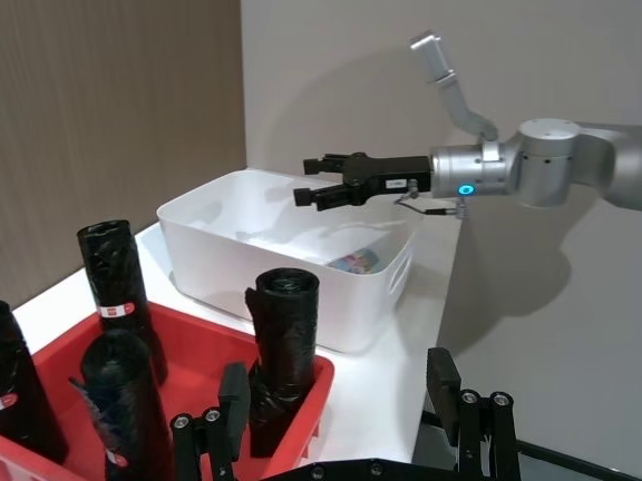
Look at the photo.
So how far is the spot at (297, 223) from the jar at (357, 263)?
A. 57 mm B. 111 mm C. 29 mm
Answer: B
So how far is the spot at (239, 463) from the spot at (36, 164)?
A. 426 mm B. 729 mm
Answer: A
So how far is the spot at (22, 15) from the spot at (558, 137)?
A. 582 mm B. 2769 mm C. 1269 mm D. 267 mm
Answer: A
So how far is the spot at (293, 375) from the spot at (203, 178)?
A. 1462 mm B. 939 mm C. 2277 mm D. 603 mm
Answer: D
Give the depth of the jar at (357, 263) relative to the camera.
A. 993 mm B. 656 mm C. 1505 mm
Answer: B
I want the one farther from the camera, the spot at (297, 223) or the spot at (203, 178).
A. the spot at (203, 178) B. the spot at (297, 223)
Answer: A
